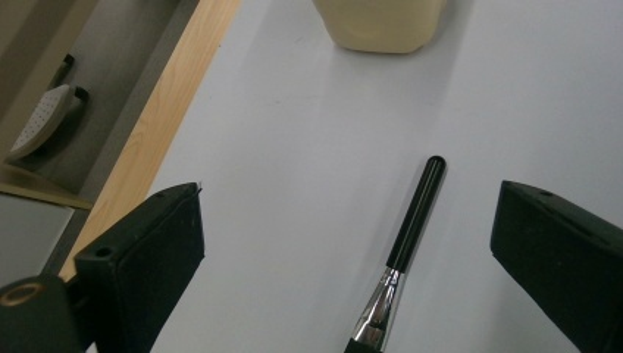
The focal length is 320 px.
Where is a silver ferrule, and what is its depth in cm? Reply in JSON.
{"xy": [372, 327], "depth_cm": 18.1}
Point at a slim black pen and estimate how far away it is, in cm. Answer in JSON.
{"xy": [384, 297], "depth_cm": 18.4}
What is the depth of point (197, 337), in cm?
23.1
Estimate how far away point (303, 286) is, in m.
0.213
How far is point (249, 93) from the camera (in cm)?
28.7
